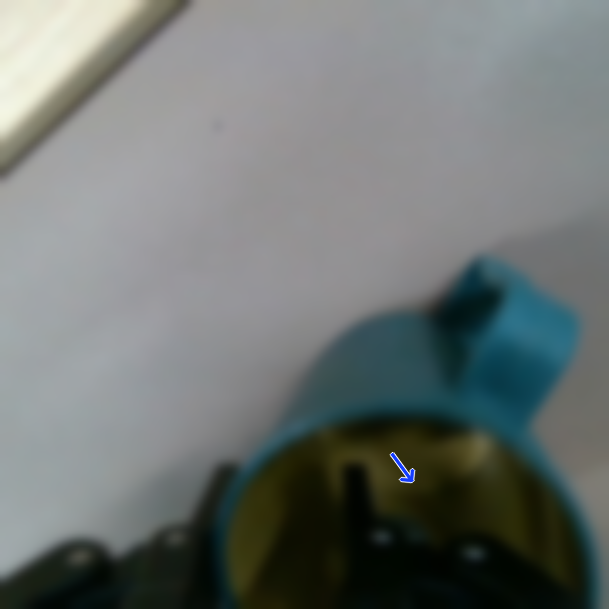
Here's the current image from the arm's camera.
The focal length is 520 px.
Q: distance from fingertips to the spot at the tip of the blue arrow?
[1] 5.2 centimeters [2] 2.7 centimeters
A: [1]
